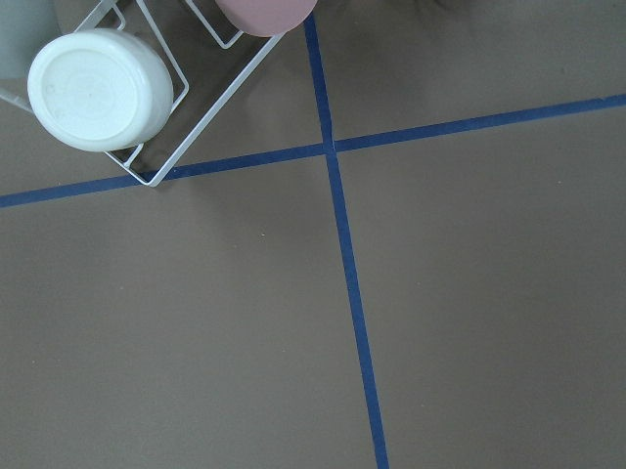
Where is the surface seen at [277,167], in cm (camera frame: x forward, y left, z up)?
(38.0, 3.0, 5.8)

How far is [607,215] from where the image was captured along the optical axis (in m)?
0.38

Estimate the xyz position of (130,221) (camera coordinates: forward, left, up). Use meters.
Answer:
(0.380, 0.152, 0.013)

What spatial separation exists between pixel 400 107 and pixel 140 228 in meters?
0.24

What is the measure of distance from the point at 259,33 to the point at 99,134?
14.9 cm

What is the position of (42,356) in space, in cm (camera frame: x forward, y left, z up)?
(37.9, 22.6, -10.0)

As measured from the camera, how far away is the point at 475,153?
379mm

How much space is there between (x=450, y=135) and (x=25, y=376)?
1.338 ft

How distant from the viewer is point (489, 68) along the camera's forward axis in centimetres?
38.0

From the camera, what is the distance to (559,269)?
0.38 metres

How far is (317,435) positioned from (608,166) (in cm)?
33.1

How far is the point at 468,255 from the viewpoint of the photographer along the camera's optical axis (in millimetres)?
379

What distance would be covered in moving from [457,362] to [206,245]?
0.753ft

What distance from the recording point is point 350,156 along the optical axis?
379 millimetres

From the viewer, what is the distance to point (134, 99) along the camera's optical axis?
8.99 inches

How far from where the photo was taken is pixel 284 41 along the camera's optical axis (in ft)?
1.25

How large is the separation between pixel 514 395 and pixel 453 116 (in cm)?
23.8

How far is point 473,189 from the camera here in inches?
14.92
